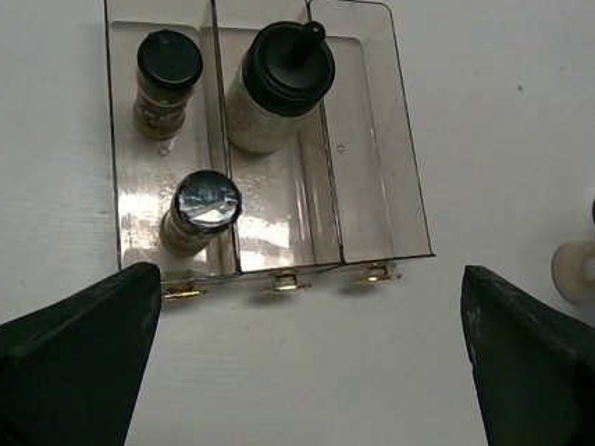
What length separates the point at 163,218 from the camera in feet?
1.382

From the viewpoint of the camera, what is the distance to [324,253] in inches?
18.62

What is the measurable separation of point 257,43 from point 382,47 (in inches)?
7.29

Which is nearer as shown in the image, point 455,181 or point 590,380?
point 590,380

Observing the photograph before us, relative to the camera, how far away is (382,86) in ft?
1.690

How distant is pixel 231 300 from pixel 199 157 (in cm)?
12.0

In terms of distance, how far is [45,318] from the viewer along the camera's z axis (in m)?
0.104

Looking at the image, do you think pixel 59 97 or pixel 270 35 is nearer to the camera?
pixel 270 35

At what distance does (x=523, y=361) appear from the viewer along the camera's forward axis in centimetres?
9.9

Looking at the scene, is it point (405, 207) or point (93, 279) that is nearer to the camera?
point (93, 279)

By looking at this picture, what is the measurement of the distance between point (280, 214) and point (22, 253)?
0.645 feet

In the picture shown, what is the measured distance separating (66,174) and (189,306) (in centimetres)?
13.7

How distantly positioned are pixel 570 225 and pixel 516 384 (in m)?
0.527

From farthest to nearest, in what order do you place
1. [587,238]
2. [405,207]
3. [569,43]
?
[569,43]
[587,238]
[405,207]

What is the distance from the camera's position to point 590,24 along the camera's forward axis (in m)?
0.637

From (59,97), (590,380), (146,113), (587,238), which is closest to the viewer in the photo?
(590,380)

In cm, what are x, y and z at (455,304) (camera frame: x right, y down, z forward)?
(14.8, 7.7, 50.5)

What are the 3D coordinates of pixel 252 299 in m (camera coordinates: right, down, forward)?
(-0.036, 0.062, 0.447)

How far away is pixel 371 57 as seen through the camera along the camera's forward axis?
1.713 ft

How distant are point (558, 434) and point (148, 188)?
393 mm

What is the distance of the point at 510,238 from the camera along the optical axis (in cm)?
53.8

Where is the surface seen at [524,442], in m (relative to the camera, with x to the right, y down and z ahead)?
(0.042, 0.041, 0.099)

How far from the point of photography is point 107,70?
439mm
